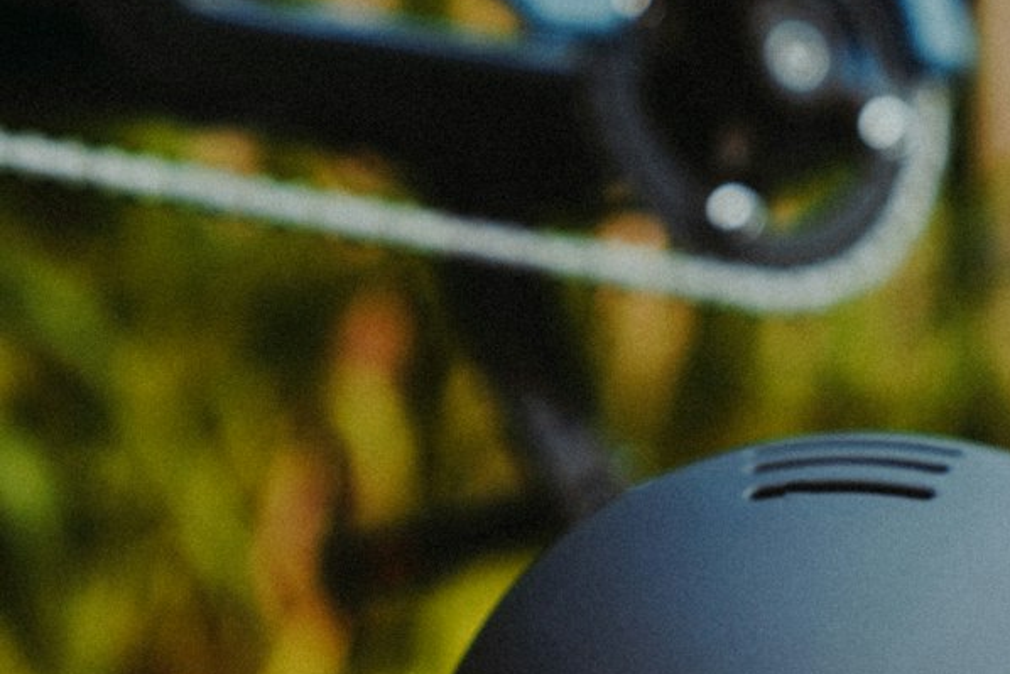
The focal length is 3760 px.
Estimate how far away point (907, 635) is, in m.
0.87
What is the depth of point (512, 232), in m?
1.30
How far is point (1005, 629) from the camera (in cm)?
87.3
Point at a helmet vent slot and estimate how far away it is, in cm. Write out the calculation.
Position in the image: (852, 467)
Opposite edges: (750, 472), (960, 456)
Span in the image = sqrt((960 - 750)^2 + (472 - 456)^2) = 211 px
True span ≈ 5.1 cm
Depth = focal length * true span / span in the image = 3760 * 5.1 / 211 = 90.9 cm
